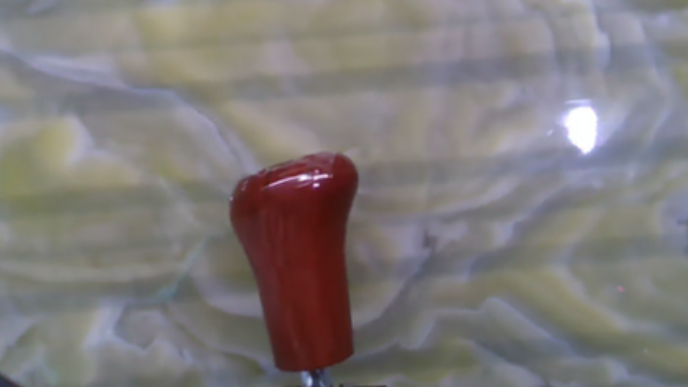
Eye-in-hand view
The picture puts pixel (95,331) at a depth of 29.0 centimetres.
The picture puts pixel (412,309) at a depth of 29.6 centimetres.
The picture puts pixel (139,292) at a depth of 29.0 centimetres.
